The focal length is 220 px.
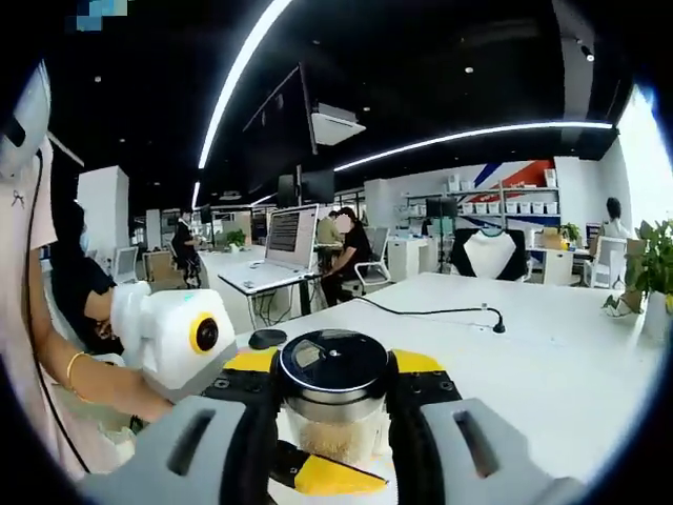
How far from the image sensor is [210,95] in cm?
200.2

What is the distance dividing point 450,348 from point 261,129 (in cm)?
100.1

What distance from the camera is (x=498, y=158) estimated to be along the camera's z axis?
3659 mm

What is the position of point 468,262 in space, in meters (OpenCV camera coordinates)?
(0.753, 0.061, 1.075)

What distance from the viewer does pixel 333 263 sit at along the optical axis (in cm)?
241.1

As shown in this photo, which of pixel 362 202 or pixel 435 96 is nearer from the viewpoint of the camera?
pixel 435 96

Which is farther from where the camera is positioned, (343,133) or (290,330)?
(343,133)

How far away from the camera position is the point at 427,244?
3.75 meters

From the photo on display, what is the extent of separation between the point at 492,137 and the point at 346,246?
13.232 feet

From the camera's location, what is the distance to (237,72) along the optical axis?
1400 millimetres

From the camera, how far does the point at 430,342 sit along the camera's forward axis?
1.509 ft

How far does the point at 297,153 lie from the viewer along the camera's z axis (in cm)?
63.7

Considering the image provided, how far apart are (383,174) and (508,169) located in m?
3.38

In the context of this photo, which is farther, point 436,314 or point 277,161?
point 277,161

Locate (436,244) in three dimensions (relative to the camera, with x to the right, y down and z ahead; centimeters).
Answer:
(199.9, -13.6, 396.8)

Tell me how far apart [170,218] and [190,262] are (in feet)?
10.12

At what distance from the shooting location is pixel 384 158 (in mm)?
5198
